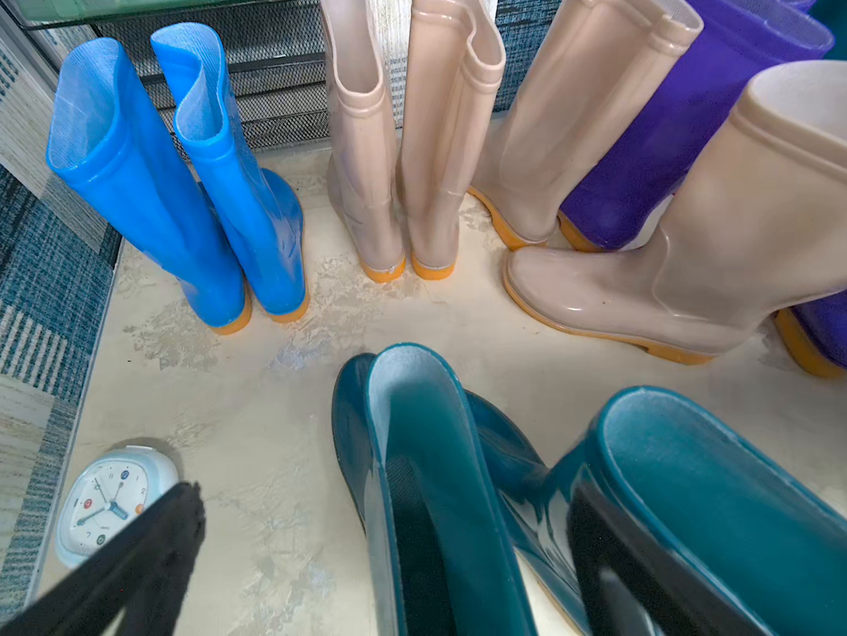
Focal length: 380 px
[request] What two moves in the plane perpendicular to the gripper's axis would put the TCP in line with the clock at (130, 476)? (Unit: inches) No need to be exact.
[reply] left by 10 in, down by 9 in
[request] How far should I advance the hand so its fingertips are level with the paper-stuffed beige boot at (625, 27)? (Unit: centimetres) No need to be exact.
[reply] approximately 32 cm
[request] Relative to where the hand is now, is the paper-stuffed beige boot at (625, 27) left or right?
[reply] right
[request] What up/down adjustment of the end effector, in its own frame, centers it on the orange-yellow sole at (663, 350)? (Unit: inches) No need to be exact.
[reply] down by 6 in
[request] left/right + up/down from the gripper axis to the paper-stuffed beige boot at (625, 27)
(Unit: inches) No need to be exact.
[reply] right by 8 in, up by 5 in
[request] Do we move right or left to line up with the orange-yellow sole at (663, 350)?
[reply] right
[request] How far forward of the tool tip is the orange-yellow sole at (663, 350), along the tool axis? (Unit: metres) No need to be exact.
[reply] approximately 0.28 m
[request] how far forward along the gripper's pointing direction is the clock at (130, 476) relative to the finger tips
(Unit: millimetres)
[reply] approximately 191 mm
